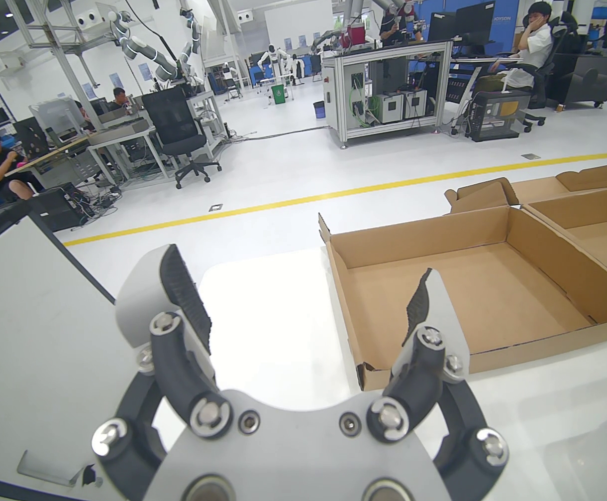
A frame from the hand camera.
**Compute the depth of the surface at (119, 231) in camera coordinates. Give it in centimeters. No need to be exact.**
230

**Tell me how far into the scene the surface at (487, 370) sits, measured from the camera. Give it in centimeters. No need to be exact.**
25

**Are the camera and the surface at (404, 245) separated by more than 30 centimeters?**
Yes

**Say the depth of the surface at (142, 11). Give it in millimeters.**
3077

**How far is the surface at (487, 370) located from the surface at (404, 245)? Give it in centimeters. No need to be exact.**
21

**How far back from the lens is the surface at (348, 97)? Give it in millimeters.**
2722

